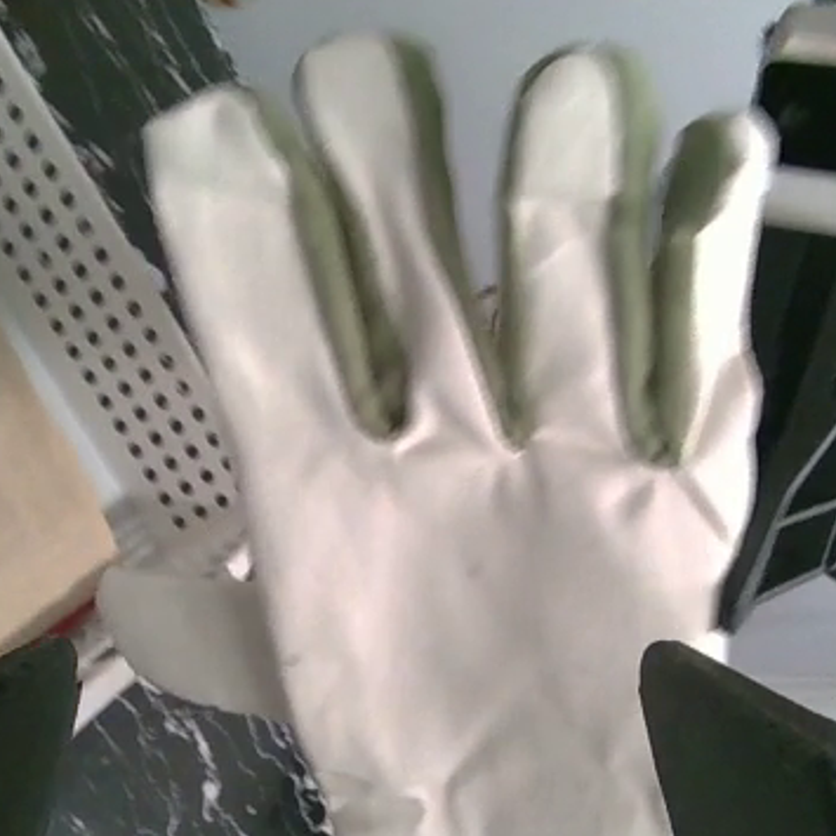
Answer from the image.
fingertips to the glove near (491,512) along approach axis (centimetres)	7.1
the glove near (491,512) left/right from fingers (centimetres; count right as positive)	3.2
